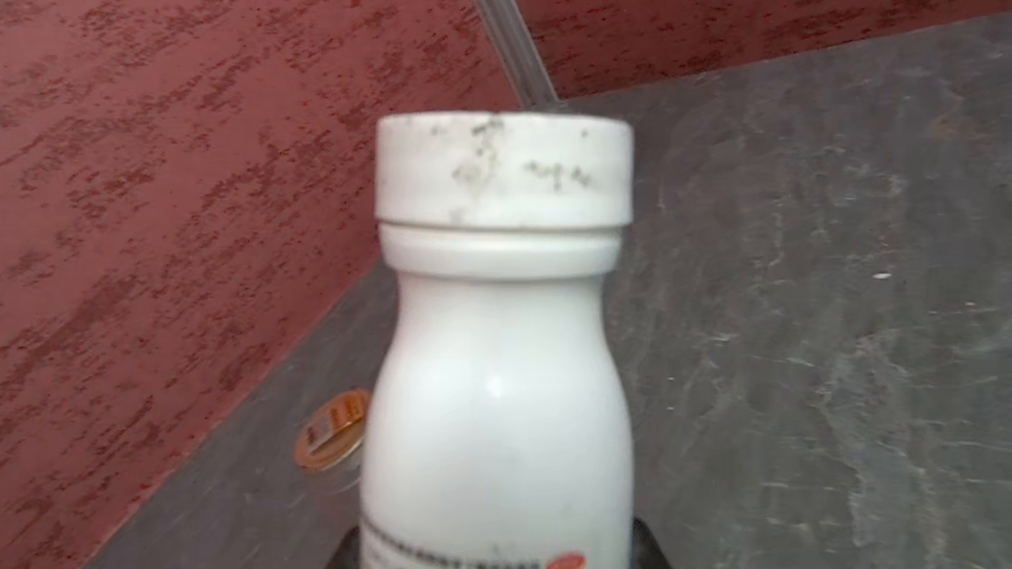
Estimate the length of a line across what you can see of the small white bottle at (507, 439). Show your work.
Real size ≈ 3.1 cm
Edge pixels: (364, 439), (631, 439)
Size in pixels = 631 - 364 = 267 px
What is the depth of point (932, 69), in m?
0.439
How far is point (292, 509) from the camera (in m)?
0.385
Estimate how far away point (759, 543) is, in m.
0.241
